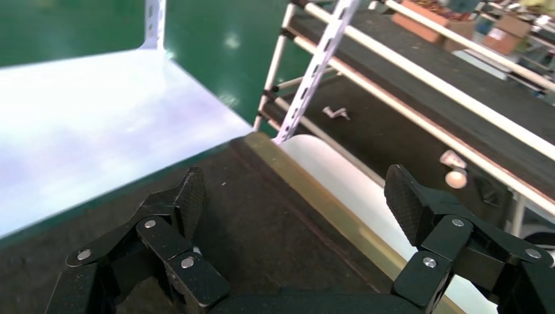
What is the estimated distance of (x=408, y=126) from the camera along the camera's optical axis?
144.1 centimetres

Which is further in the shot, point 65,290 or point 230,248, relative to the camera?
point 230,248

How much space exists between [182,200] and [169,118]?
467 mm

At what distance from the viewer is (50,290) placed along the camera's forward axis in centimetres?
23.6

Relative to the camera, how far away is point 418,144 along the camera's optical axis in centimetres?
136.5

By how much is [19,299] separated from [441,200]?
31.0 centimetres

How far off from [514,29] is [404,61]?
2506 mm

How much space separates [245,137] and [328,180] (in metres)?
0.160

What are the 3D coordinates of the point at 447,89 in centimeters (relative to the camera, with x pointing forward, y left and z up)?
(74.9, -45.0, 18.7)

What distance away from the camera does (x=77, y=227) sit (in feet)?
0.902

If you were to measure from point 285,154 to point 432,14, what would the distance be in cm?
124.6

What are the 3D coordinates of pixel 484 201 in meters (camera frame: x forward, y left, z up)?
(1.204, -0.880, -0.176)

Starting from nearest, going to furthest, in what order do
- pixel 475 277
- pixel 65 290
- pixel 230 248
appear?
pixel 65 290 → pixel 475 277 → pixel 230 248

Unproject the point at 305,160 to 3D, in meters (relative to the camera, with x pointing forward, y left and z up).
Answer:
(0.498, -0.048, 0.000)

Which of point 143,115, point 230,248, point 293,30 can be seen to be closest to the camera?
point 230,248

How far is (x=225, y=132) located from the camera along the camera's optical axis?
575 millimetres

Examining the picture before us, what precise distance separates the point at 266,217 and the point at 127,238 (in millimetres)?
255

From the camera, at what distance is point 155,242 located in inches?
3.72

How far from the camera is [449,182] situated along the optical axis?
3.942 feet

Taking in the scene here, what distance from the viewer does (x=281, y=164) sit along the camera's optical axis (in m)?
0.408

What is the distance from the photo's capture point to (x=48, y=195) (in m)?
0.354

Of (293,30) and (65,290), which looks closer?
(65,290)

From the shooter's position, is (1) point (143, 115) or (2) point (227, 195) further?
(1) point (143, 115)
